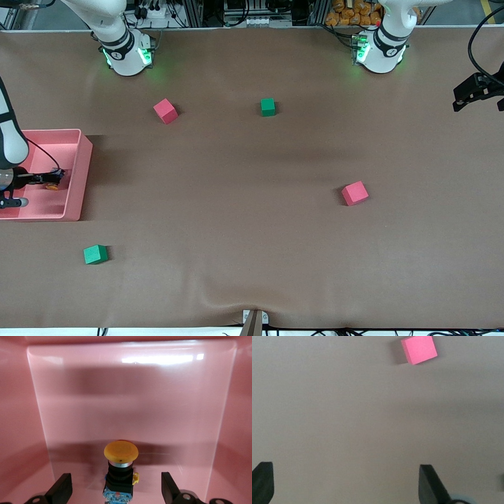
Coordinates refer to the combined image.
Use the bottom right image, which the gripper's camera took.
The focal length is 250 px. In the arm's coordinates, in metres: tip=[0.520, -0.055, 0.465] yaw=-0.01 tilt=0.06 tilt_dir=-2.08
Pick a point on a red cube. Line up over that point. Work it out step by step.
Red cube: pixel (419, 347)
Spot straight below the gripper: (363, 382)
Error right in the picture ≈ 0.128 m
Error up in the picture ≈ 0.087 m
Picture right, in the arm's axes = (cos(yaw), sin(yaw)) = (cos(-0.01), sin(-0.01)) = (1.000, -0.010)
Picture up, in the arm's axes = (-sin(yaw), cos(yaw)) = (0.010, 1.000)
Move = error right × picture right + error up × picture up = 0.128 × (1.000, -0.010) + 0.087 × (0.010, 1.000) = (0.129, 0.086) m
New position = tip + move = (0.520, -0.055) + (0.129, 0.086) = (0.649, 0.031) m
Length of the move = √(0.129² + 0.086²) = 0.155 m
Lined up to begin with (within 0.02 m)? 0.155 ≥ 0.02, so no
